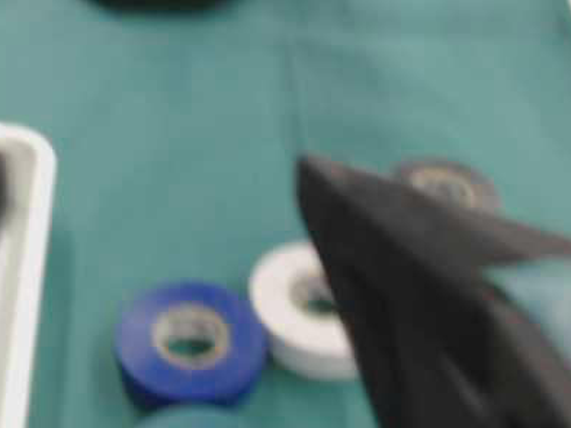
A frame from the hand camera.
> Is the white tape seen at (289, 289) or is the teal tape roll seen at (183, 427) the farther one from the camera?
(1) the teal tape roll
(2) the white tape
(2)
